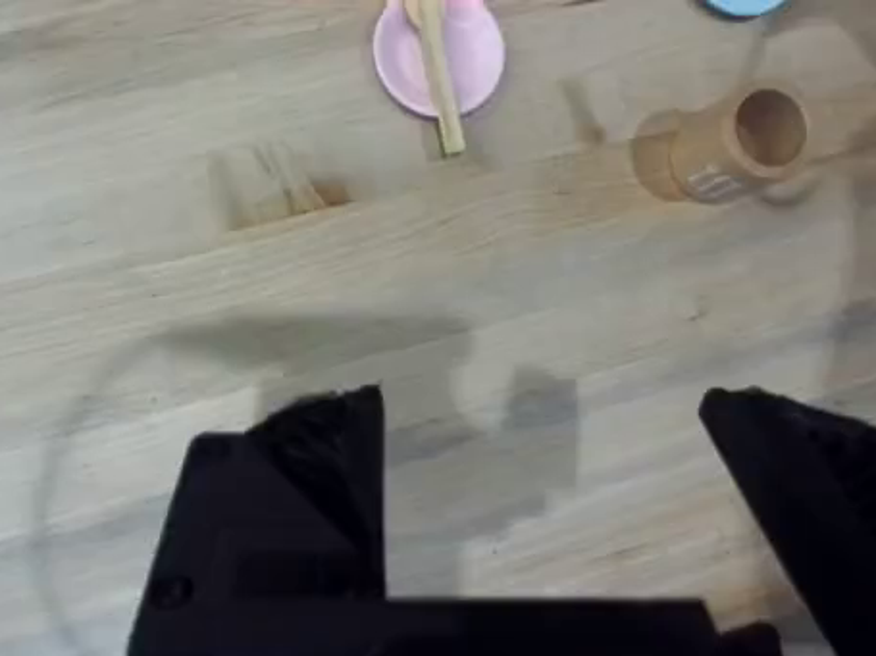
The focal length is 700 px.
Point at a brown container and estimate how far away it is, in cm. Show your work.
Position in the image: (740, 143)
Edge pixels: (722, 100), (757, 190)
Size in pixels = sqrt((757 - 722)^2 + (190 - 100)^2) = 97 px
True size ≈ 5.5 cm
Distance = focal length * true size / size in pixels = 700 * 5.5 / 97 = 39.7 cm
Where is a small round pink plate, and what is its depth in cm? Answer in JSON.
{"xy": [393, 49], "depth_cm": 41.5}
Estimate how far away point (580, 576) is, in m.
0.430
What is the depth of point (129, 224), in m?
0.399
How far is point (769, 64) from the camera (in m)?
0.456
